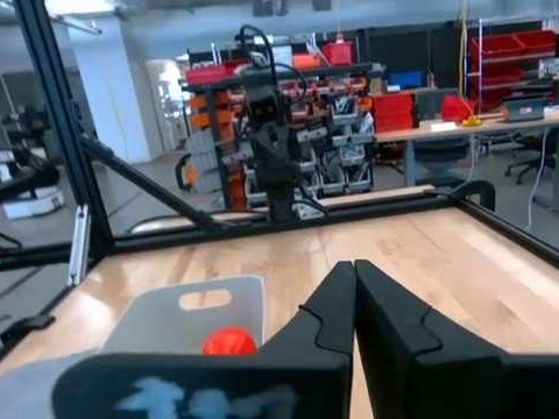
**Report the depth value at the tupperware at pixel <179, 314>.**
423 mm.

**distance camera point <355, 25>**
4088 mm.

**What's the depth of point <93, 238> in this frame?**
753 mm.

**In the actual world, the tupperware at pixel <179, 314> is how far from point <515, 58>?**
4284 mm.

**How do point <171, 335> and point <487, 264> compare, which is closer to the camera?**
Point <171, 335>.

